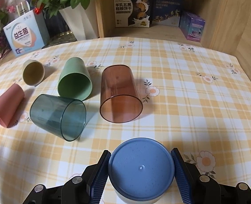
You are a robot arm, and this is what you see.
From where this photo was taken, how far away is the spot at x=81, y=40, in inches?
That's 20.7 in.
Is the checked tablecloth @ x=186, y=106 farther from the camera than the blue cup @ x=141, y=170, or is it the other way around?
I think the checked tablecloth.
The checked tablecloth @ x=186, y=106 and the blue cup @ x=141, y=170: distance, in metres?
I'd say 0.207 m.
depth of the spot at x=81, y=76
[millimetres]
It's roughly 311 mm from the lens.
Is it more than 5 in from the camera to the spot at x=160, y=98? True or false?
True
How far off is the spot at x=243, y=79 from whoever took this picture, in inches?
About 12.7 in.
